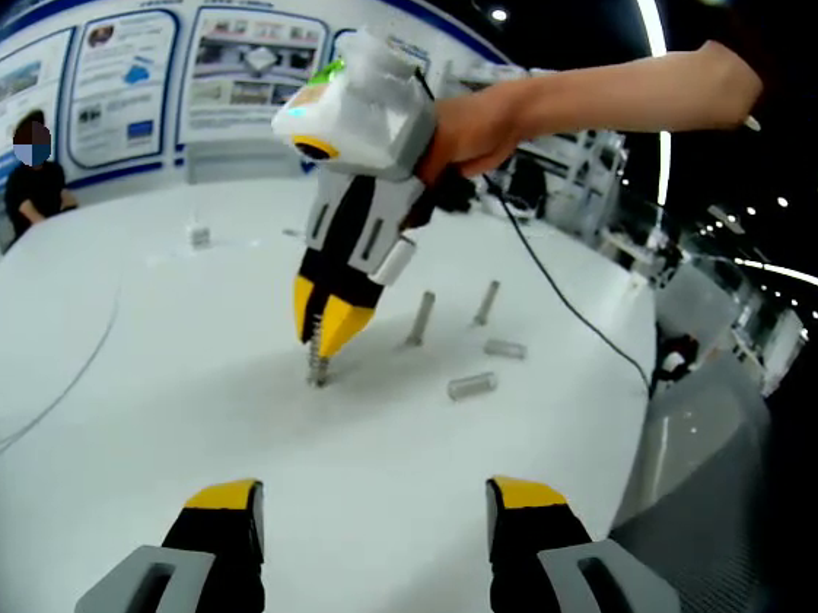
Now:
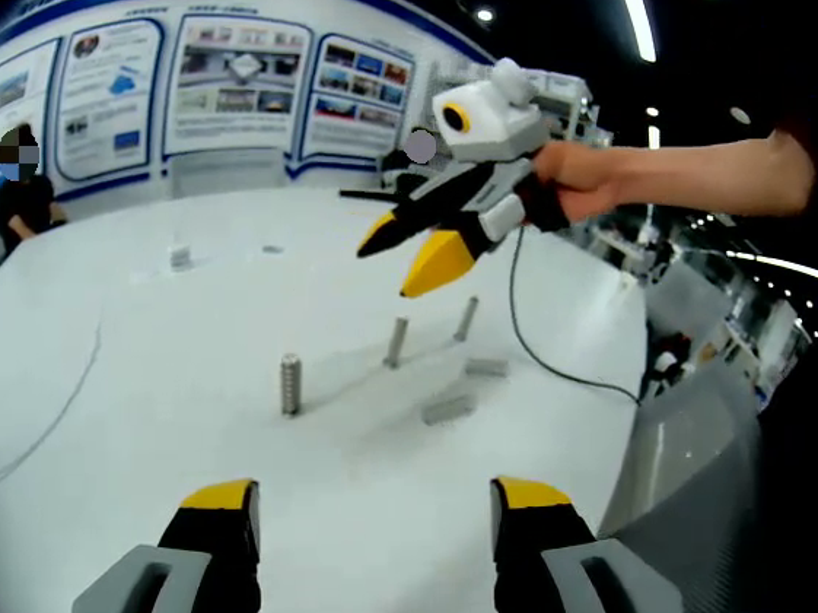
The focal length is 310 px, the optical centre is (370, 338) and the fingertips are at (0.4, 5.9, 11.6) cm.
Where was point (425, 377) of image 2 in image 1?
[448, 355]
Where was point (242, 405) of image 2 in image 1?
[258, 383]
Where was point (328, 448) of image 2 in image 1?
[345, 428]
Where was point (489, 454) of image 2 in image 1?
[511, 434]
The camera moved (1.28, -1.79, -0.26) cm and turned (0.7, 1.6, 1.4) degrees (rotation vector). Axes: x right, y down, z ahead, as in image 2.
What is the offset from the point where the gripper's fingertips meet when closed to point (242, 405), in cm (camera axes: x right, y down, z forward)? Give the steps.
Match in image 1: (258, 383)
Lens distortion: too large to triangulate
Depth by eye ≈ 24.3 cm
Right of the camera ≈ -10.8 cm
Down from the camera ≈ 5.7 cm
Offset = (right, down, depth) - fingertips = (-10.8, 5.7, 24.3) - (0.4, 5.9, 11.6) = (-11.2, -0.2, 12.7) cm
If I closed now, would that point be between the fingertips? no
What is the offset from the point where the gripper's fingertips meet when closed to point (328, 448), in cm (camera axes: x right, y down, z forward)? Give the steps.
Match in image 1: (345, 428)
Lens distortion: too large to triangulate
Depth by eye ≈ 22.6 cm
Right of the camera ≈ -3.2 cm
Down from the camera ≈ 8.5 cm
Offset = (right, down, depth) - fingertips = (-3.2, 8.5, 22.6) - (0.4, 5.9, 11.6) = (-3.6, 2.6, 11.0) cm
If I closed now, would that point be between the fingertips? no
